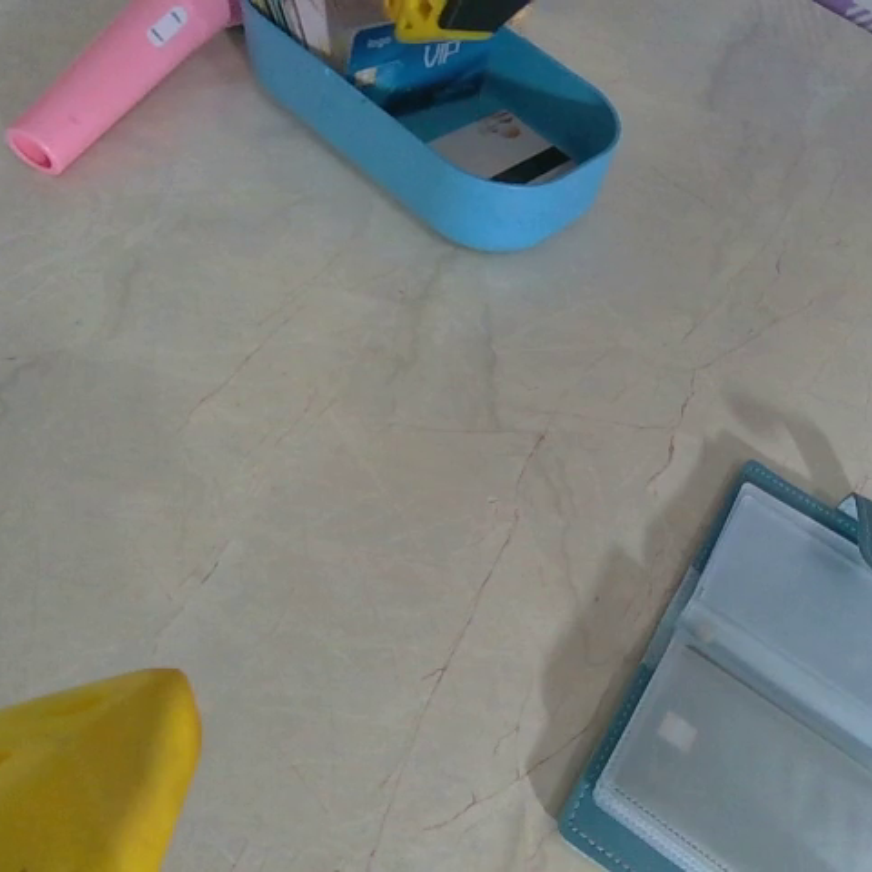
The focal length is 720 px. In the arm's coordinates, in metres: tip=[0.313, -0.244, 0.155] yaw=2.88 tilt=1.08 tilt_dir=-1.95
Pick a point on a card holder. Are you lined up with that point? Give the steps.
Card holder: pixel (787, 729)
Where the gripper would land if it went straight down: (444, 829)
Error right in the image ≈ 0.108 m
Error up in the image ≈ 0.029 m
Image right, in the arm's axes = (cos(yaw), sin(yaw)) = (cos(2.88), sin(2.88)) = (-0.966, 0.259)
Image up, in the arm's axes = (-sin(yaw), cos(yaw)) = (-0.259, -0.966)
Move = error right × image right + error up × image up = 0.108 × (-0.966, 0.259) + 0.029 × (-0.259, -0.966) = (-0.112, 0.000) m
Target = tip + move = (0.313, -0.244) + (-0.112, 0.000) = (0.201, -0.244) m
Distance to move = √((-0.112)² + 0.000²) = 0.112 m
Lined up (within 0.02 m)? 0.112 ≥ 0.02, so no
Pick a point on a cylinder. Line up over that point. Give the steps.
Cylinder: pixel (106, 84)
Where the gripper would land if it went straight down: (444, 829)
Error right in the image ≈ -0.165 m
Error up in the image ≈ 0.268 m
Image right, in the arm's axes = (cos(yaw), sin(yaw)) = (cos(2.88), sin(2.88)) = (-0.966, 0.259)
Image up, in the arm's axes = (-sin(yaw), cos(yaw)) = (-0.259, -0.966)
Move = error right × image right + error up × image up = -0.165 × (-0.966, 0.259) + 0.268 × (-0.259, -0.966) = (0.090, -0.302) m
Target = tip + move = (0.313, -0.244) + (0.090, -0.302) = (0.403, -0.546) m
Distance to move = √(0.090² + (-0.302)²) = 0.315 m
Lined up before the move (within 0.02 m)? 0.315 ≥ 0.02, so no
